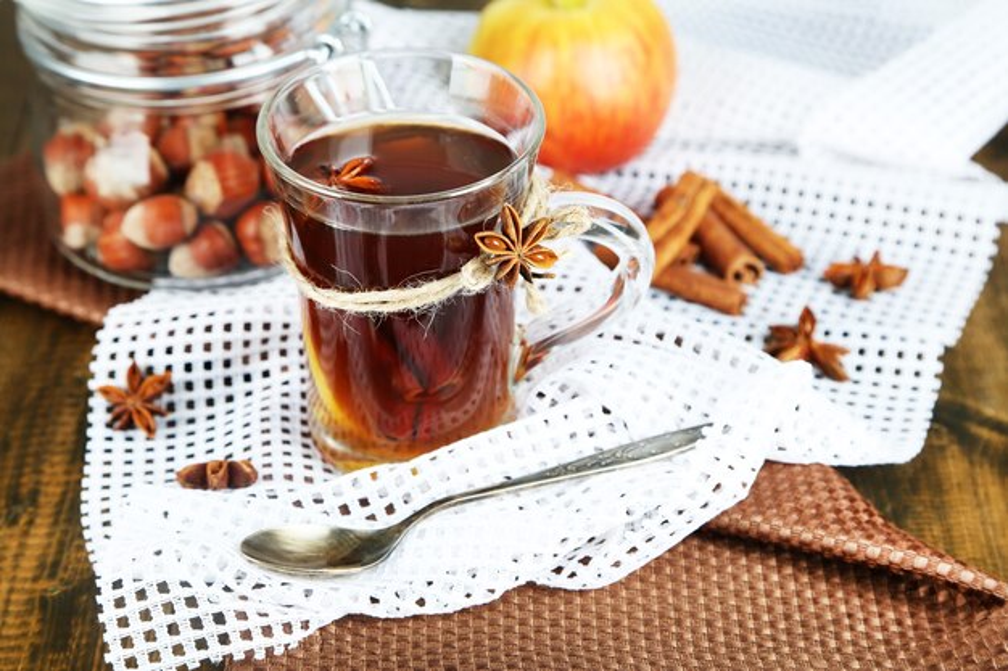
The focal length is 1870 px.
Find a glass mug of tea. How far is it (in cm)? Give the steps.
Position in the image: (413, 229)
Endpoints: (400, 52), (435, 448)
Size in pixels = √((435 − 400)² + (448 − 52)²) = 398 px
Real size ≈ 10.9 cm
Depth = focal length × real size / size in pixels = 1870 × 10.9 / 398 = 51.2 cm
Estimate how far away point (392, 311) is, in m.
0.494
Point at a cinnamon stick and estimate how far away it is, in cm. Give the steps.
Position in the image: (678, 216)
Endpoints: (656, 272), (699, 176)
Size in pixels = √((699 − 656)² + (272 − 176)²) = 105 px
Real size ≈ 3.6 cm
Depth = focal length × real size / size in pixels = 1870 × 3.6 / 105 = 64.1 cm
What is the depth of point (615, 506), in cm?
51.1
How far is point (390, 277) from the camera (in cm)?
49.2
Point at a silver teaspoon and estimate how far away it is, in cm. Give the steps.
Position in the image: (384, 541)
Endpoints: (252, 560), (709, 425)
Size in pixels = √((709 − 252)² + (560 − 425)²) = 477 px
Real size ≈ 12.8 cm
Depth = focal length × real size / size in pixels = 1870 × 12.8 / 477 = 50.2 cm
